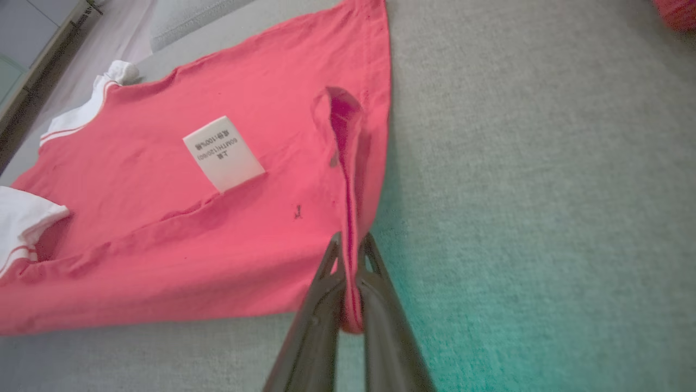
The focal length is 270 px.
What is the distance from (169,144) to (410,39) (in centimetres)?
19.1

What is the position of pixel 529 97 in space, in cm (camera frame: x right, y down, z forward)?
(8.9, -5.9, 12.9)

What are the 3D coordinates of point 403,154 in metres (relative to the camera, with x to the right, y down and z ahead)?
(0.028, -0.033, 0.139)

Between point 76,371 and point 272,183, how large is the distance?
190 mm

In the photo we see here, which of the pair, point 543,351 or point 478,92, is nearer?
point 543,351

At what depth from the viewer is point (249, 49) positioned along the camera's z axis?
0.219 m

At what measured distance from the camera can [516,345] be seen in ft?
0.335

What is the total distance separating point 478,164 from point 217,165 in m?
0.130

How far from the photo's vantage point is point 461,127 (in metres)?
0.134

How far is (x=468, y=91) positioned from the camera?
0.460 ft

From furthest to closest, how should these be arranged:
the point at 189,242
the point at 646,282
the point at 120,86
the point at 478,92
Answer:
the point at 120,86 → the point at 189,242 → the point at 478,92 → the point at 646,282

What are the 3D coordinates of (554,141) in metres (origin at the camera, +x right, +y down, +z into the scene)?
(0.093, -0.034, 0.119)

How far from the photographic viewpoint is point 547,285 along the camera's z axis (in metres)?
0.104

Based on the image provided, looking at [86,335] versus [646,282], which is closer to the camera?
[646,282]

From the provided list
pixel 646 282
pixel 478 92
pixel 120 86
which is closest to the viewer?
pixel 646 282

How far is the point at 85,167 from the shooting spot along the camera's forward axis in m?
0.241

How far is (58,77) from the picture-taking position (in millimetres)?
1844

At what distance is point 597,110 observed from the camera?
11.7cm

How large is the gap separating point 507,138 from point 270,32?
0.645ft

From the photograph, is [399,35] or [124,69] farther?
[124,69]

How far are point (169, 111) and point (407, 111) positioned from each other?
0.662ft

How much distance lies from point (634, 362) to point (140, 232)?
250mm

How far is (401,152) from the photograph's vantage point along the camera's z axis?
14.0 centimetres
